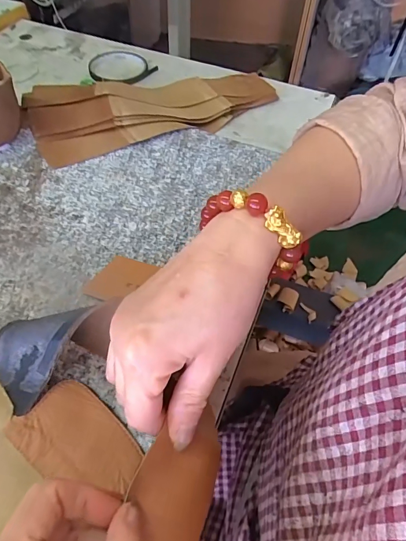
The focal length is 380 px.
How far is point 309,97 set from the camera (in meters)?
0.553

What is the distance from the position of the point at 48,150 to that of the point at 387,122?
33.9 centimetres

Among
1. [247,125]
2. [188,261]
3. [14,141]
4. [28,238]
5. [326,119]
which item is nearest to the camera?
[188,261]

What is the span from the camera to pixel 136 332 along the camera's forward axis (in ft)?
0.612

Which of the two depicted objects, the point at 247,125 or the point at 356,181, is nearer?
the point at 356,181

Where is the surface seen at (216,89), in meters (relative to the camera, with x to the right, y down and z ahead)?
(0.018, -0.245, 0.515)

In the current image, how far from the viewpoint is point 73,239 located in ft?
1.142

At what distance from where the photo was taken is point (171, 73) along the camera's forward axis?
1.851 feet

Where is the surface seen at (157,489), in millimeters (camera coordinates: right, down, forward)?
(-25, 120, 208)

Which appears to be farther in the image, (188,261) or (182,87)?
(182,87)

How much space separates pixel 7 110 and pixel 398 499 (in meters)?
0.438

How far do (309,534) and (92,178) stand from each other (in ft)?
1.144

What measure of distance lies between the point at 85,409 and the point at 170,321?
4.27 inches

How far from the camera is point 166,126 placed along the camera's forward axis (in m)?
0.457

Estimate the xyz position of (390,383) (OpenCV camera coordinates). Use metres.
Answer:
(0.086, 0.052, 0.175)

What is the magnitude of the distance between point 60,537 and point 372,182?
283 mm

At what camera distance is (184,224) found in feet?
1.196

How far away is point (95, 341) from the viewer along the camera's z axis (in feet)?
0.895

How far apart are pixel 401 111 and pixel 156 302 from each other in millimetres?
221

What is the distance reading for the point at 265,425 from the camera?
14.64 inches

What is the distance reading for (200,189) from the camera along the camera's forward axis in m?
0.394

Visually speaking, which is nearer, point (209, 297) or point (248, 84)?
point (209, 297)

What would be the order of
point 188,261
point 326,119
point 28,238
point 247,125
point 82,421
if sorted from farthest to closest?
point 247,125 → point 28,238 → point 326,119 → point 82,421 → point 188,261
